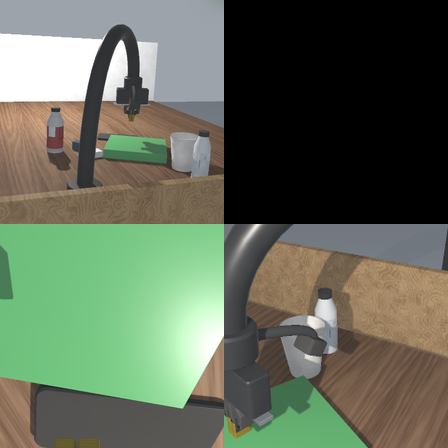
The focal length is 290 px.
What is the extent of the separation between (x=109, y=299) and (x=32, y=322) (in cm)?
4.6

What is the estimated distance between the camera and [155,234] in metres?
0.137

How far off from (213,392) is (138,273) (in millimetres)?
137

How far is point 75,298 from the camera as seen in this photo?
0.508 feet

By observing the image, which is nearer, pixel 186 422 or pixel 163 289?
pixel 163 289

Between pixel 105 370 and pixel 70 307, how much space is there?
0.162 ft

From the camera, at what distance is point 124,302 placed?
15.6 cm

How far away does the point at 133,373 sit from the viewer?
0.185 m

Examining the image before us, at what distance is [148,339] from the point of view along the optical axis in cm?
17.1

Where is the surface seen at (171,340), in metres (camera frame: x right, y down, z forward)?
(0.034, 0.003, 0.171)

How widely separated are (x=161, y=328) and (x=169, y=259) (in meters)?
0.040

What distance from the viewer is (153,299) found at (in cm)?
15.6

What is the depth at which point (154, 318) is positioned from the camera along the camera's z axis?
0.163 meters

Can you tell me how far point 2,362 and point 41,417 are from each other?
0.082 meters

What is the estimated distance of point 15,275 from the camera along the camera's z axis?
147 millimetres

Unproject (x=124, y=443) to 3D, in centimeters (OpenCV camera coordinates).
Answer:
(1.1, 9.7, 26.2)

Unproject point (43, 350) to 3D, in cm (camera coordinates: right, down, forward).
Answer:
(-4.1, 0.9, 17.4)

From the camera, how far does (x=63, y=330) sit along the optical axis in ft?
0.544

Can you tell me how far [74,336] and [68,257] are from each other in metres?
0.047
